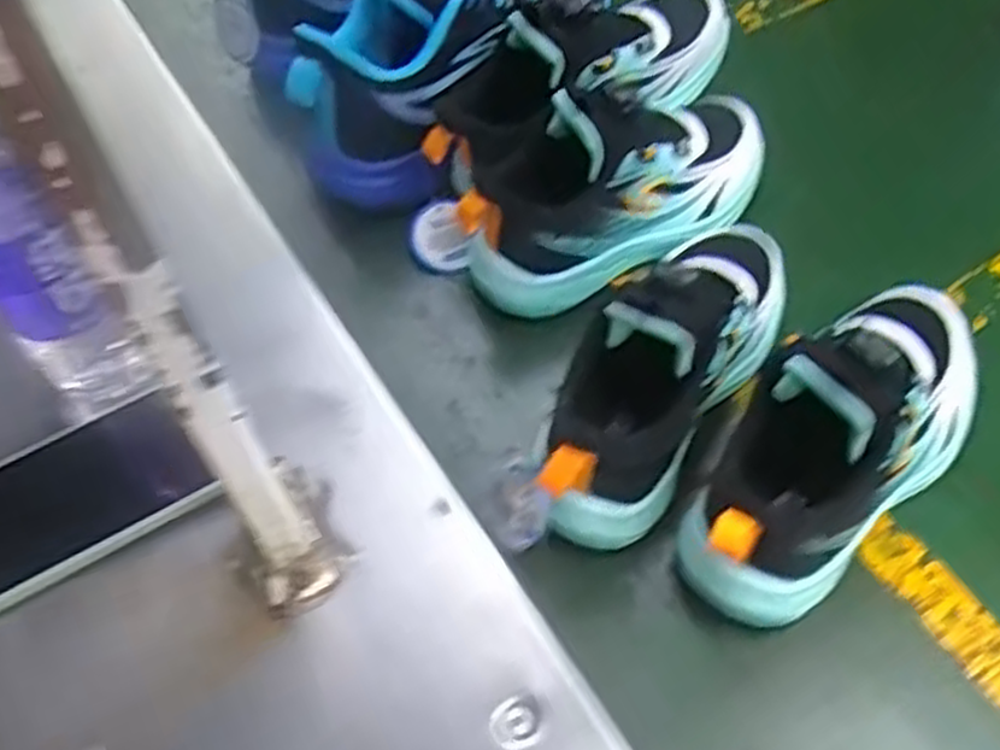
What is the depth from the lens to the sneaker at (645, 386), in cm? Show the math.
Edge pixels: (757, 227), (556, 534)
Real size parallel to the image plane ≈ 18.4 cm
Size in the image = √((757 - 556)² + (534 - 227)²) = 367 px
Focal length ≈ 900 px
Depth = focal length × real size / size in the image = 900 × 18.4 / 367 = 45.1 cm
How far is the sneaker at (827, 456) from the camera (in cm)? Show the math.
Edge pixels: (958, 307), (691, 589)
Real size parallel to the image plane ≈ 18.8 cm
Size in the image = √((958 - 691)² + (589 - 307)²) = 388 px
Depth = focal length × real size / size in the image = 900 × 18.8 / 388 = 43.6 cm
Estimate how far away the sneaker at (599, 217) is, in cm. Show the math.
Edge pixels: (468, 269), (757, 115)
Real size parallel to the image plane ≈ 19.4 cm
Size in the image = √((757 - 468)² + (269 - 115)²) = 327 px
Depth = focal length × real size / size in the image = 900 × 19.4 / 327 = 53.4 cm
